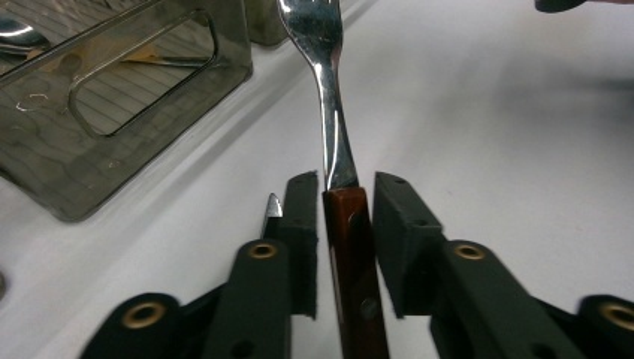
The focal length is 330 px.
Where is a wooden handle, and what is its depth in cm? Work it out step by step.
Pixel: (350, 243)
Edge pixels: (334, 277), (375, 271)
Span in pixels = sqrt((375 - 334)**2 + (277 - 271)**2) = 41 px
Real span ~ 1.1 cm
Depth = focal length * real span / span in pixels = 330 * 1.1 / 41 = 8.9 cm
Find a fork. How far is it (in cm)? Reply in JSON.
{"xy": [311, 17], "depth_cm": 9.7}
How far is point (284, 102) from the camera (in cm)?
21.9
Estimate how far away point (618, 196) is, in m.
0.187
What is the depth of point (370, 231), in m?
0.091
